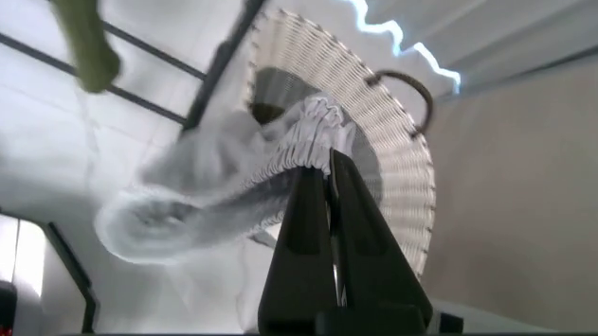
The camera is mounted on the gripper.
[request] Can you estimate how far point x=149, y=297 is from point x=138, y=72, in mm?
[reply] Approximately 572 mm.
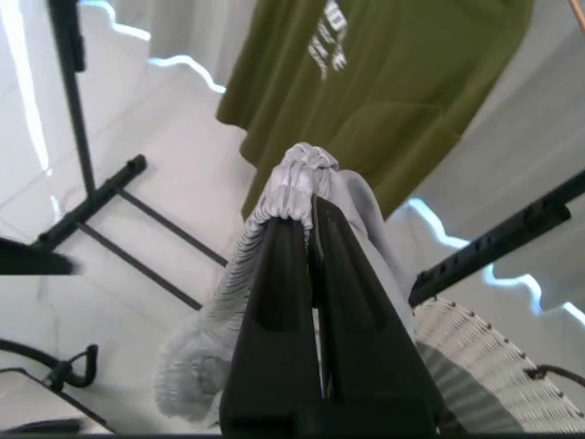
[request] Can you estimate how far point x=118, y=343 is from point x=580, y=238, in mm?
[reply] Approximately 1273 mm.
